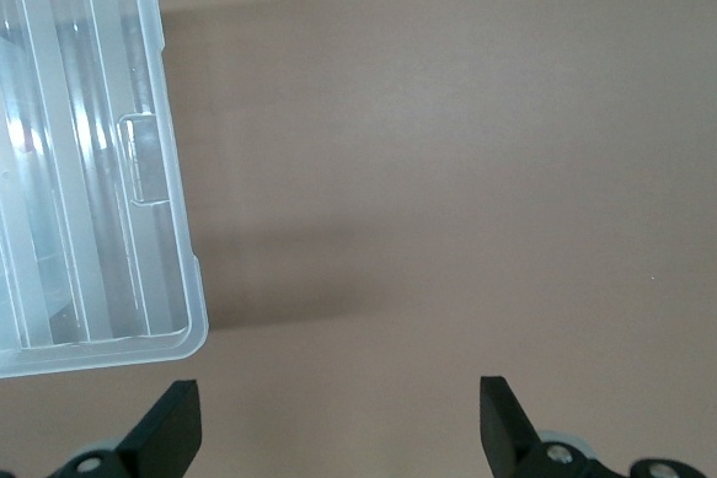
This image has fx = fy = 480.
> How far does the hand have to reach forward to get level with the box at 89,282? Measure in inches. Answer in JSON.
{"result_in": 12.9}
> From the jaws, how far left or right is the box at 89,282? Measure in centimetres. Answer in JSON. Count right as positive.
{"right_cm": -28.1}
